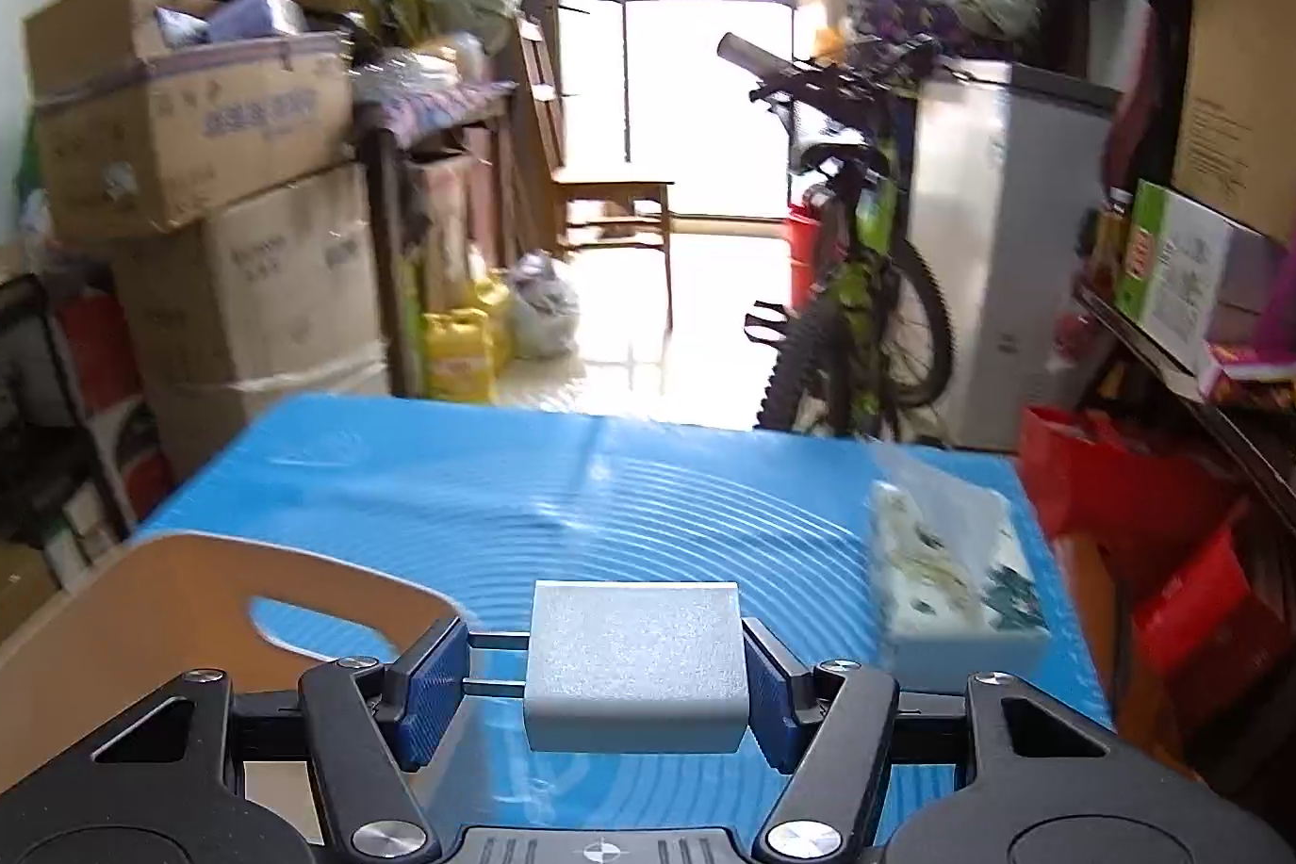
Range to the blue mat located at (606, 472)? [centimeters] Round it. 53 cm
Range to the white charger block? [centimeters] Round it. 12 cm
Range to the tissue box? [centimeters] Round it. 33 cm
Range to the bin? [centimeters] Round it. 29 cm
Not the length, the width: how wide is the white charger block? [centimeters] Round it. 4 cm
